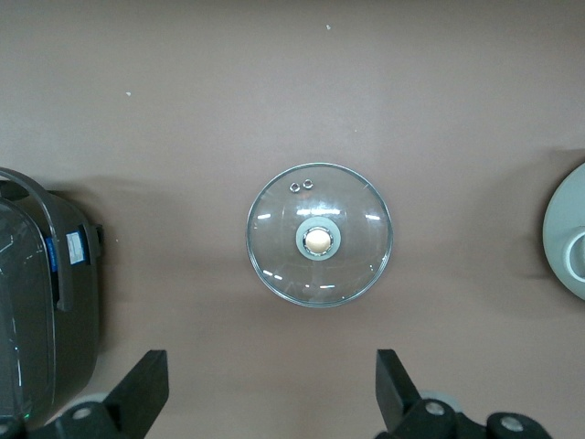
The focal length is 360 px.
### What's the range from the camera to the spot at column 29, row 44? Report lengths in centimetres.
It's roughly 58 centimetres from the lens.

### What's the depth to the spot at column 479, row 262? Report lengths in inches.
The spot at column 479, row 262 sits about 23 inches away.

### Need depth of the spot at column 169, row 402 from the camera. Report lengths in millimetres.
Approximately 633 millimetres.

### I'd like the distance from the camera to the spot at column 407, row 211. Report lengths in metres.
Somewhere near 0.58 metres.

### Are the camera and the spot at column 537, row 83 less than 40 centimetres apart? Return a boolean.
False

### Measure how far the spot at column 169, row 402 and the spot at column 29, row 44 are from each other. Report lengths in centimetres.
Roughly 65 centimetres.

